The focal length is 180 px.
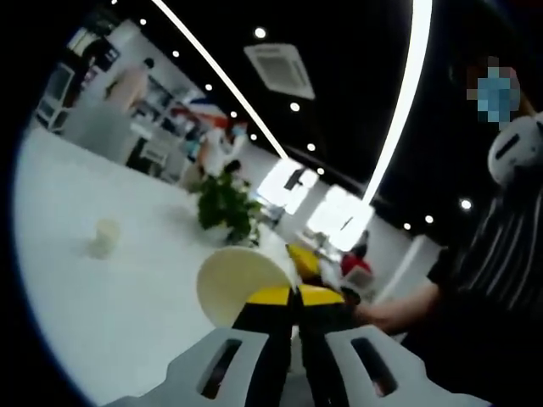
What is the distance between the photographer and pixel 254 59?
183.8 cm

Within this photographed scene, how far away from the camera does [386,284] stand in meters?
3.907

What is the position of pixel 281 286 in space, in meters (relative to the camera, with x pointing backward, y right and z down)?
(-0.110, -0.006, 0.050)

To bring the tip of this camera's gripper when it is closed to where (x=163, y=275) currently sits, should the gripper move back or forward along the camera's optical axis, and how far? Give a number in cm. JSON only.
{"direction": "forward", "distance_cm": 25.4}

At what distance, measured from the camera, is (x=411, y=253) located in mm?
3900

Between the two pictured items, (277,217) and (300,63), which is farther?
(277,217)

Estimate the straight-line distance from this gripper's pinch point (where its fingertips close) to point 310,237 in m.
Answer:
3.936

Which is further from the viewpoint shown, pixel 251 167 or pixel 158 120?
pixel 251 167

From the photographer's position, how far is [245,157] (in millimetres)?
6103

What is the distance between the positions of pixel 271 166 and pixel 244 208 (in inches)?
207.05

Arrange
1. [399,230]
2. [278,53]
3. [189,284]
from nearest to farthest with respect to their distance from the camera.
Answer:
[189,284]
[278,53]
[399,230]

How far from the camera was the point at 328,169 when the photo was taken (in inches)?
194.73

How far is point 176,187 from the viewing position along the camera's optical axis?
1117mm

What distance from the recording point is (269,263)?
11.4 cm

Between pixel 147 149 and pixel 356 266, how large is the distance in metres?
3.455

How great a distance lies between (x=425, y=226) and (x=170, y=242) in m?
5.497

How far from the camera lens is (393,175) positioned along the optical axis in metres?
3.326

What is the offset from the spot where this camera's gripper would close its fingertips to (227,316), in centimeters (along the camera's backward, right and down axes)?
(1.2, -4.4, 3.0)

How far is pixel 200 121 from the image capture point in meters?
4.511

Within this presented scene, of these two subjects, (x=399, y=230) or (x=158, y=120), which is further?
(x=399, y=230)

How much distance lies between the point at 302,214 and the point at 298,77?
12.986ft

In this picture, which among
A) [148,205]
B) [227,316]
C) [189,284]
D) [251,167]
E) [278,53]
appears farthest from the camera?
[251,167]

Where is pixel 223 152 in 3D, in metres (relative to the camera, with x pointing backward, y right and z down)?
(-1.559, -0.627, -0.531)

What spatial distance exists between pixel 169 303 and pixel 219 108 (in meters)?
6.080

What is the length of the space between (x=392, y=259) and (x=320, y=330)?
5.368 metres

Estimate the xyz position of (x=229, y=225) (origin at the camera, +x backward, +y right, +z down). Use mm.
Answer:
(-790, -277, 75)

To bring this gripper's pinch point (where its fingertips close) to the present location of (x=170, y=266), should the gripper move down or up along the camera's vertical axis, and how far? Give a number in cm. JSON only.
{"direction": "down", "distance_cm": 12.3}
